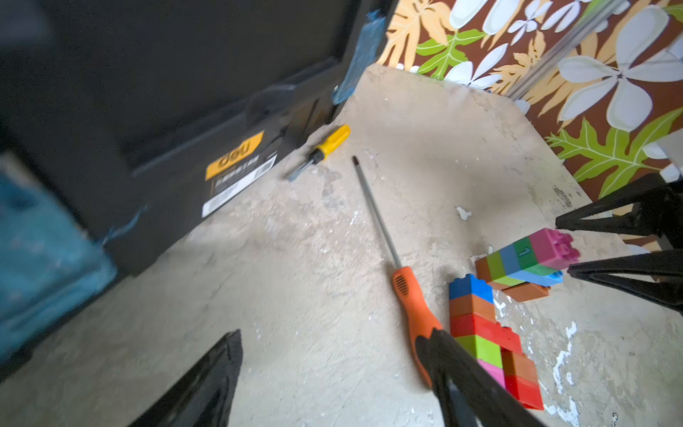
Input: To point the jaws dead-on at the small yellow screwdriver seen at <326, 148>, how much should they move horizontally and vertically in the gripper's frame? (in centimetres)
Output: 1.5 cm to the left and 1.9 cm up to line up with the small yellow screwdriver seen at <326, 148>.
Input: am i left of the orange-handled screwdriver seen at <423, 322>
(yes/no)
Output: yes
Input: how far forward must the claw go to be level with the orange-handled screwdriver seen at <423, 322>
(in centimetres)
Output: Roughly 9.0 cm ahead of the tips.
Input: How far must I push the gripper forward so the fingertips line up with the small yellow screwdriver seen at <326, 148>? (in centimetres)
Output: Roughly 22.4 cm.
